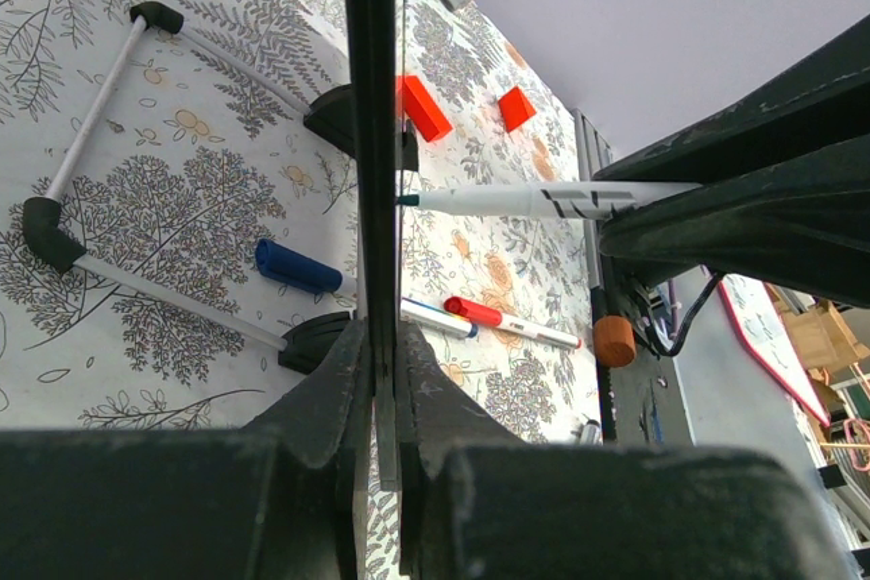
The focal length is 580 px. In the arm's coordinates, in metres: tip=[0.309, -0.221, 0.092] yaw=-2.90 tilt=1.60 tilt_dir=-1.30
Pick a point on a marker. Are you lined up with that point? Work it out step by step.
Marker: at (460, 306)
Spot straight below the gripper: (219, 443)
Error right in the picture ≈ 0.125 m
Error up in the picture ≈ 0.120 m
Picture right, in the arm's axes = (cos(yaw), sin(yaw)) = (cos(-2.90), sin(-2.90)) = (-0.971, -0.239)
Picture up, in the arm's axes = (-sin(yaw), cos(yaw)) = (0.239, -0.971)
Move = error right × picture right + error up × picture up = 0.125 × (-0.971, -0.239) + 0.120 × (0.239, -0.971) = (-0.093, -0.146) m
Goal = tip + move = (0.309, -0.221) + (-0.093, -0.146) = (0.216, -0.367) m
Distance to move = √((-0.093)² + (-0.146)²) = 0.173 m
Lined up (within 0.02 m)? 0.173 ≥ 0.02, so no
